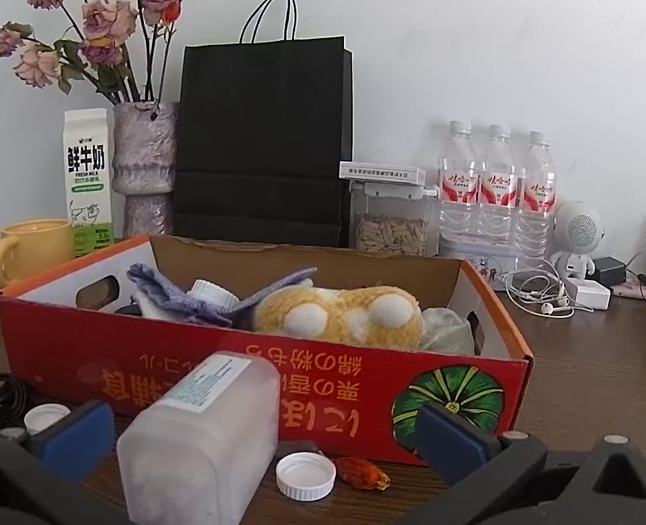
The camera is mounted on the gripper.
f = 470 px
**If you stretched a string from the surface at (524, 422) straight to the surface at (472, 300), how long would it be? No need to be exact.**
Roughly 111 mm.

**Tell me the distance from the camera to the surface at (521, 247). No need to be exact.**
The depth is 660 mm.

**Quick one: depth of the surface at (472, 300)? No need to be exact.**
Close to 364 mm.

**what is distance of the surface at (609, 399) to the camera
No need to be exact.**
Close to 318 mm.

